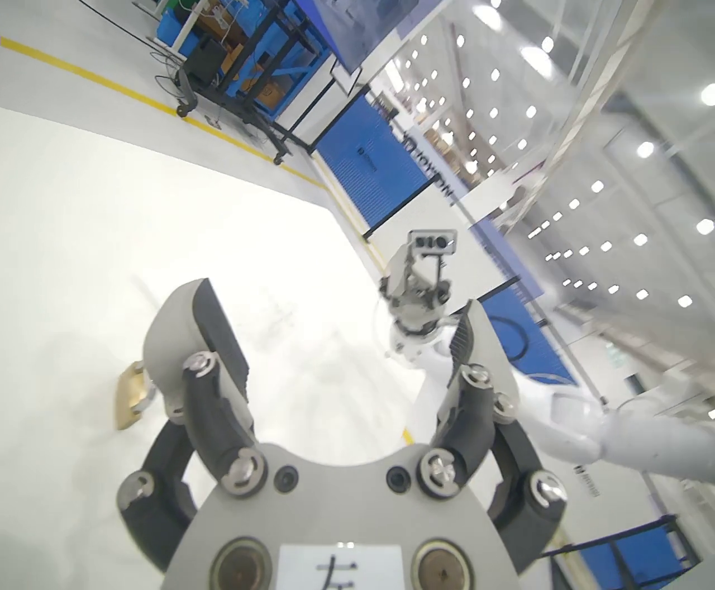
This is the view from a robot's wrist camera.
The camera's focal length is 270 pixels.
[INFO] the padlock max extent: 4.6 cm
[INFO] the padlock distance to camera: 19.2 cm
